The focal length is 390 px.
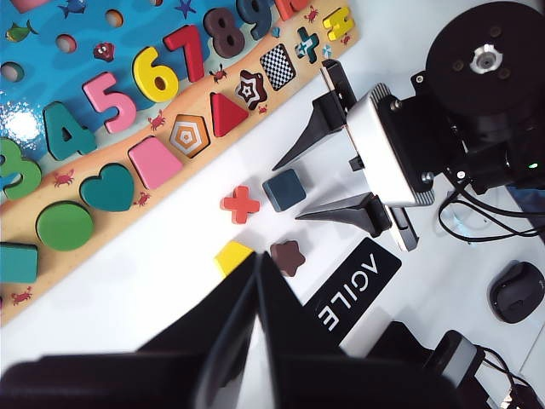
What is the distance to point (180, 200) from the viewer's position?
11.94 inches

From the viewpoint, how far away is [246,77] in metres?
0.325

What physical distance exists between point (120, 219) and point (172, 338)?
0.226 meters

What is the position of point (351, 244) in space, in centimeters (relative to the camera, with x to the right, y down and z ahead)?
(7.7, 4.3, 41.6)

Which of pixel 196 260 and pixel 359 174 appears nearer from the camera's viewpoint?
pixel 196 260

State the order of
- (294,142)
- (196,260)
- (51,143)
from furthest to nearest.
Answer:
(294,142), (196,260), (51,143)

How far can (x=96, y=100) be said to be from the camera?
253 millimetres

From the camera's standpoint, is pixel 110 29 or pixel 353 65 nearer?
pixel 110 29

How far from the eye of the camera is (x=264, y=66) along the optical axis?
33.5 centimetres

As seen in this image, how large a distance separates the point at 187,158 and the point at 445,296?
0.354m

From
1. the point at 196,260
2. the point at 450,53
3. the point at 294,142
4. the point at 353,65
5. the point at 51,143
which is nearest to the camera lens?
the point at 450,53

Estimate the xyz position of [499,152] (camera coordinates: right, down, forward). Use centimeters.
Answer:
(25.7, -6.2, 45.5)

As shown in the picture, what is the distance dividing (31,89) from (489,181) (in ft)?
1.604

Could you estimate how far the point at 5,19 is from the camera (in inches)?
8.79

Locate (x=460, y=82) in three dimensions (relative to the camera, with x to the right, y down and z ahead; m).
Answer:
(0.100, -0.068, 0.216)

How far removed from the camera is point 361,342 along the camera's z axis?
404 mm

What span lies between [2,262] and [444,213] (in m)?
0.451

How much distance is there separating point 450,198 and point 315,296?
233 millimetres

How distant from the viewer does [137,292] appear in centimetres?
28.5

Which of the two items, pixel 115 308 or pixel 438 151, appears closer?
pixel 438 151

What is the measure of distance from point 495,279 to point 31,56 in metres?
0.551

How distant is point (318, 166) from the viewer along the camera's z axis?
1.221ft

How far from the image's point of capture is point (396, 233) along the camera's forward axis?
0.304 m
